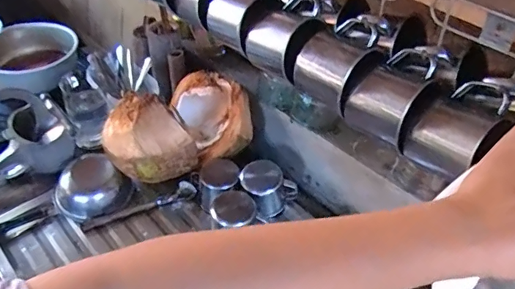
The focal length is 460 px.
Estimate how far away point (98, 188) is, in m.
0.712
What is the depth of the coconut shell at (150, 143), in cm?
69.8
